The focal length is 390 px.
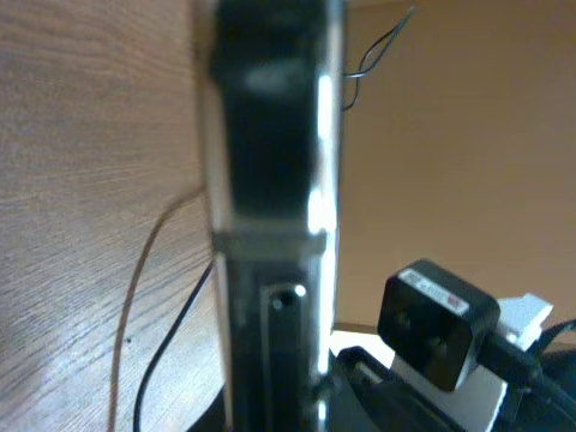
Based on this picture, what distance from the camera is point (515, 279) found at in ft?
2.935

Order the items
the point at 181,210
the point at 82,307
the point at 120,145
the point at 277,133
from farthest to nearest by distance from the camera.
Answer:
the point at 181,210
the point at 120,145
the point at 82,307
the point at 277,133

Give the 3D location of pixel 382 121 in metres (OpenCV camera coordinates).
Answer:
(0.224, -0.224, 0.922)

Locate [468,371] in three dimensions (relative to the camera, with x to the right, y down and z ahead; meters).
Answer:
(0.076, 0.065, 0.162)

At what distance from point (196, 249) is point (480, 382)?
0.758ft

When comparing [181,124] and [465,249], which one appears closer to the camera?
[181,124]

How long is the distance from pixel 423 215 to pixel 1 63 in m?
0.876

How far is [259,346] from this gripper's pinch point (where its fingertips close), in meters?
0.038

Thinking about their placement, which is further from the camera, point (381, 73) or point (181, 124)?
point (381, 73)

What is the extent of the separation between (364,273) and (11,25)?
35.11 inches

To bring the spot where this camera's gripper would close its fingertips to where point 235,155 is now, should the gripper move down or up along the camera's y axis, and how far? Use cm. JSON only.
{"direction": "up", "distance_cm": 4.2}

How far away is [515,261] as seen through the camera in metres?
0.890

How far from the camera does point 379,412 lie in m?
0.176

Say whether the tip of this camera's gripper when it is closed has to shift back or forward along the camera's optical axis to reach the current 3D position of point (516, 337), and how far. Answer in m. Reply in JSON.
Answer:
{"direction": "forward", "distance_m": 0.058}

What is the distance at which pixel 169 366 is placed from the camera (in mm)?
289

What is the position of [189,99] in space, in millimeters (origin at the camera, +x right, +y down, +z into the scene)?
(-82, -97, 325)

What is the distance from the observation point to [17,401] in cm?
17.4

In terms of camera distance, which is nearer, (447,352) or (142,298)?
(447,352)

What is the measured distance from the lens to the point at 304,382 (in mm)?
63

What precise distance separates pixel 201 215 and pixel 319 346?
0.287 m

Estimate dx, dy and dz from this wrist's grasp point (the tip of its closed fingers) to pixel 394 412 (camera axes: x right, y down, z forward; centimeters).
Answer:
(4.7, 5.5, 7.9)

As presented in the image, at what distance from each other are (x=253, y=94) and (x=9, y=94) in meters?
0.179

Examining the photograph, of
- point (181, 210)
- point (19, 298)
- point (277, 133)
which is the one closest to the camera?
point (277, 133)

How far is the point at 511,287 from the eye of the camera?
89.6 cm

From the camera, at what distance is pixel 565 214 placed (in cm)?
85.2

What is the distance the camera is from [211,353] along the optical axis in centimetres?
35.1

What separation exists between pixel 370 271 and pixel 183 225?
2.414 feet
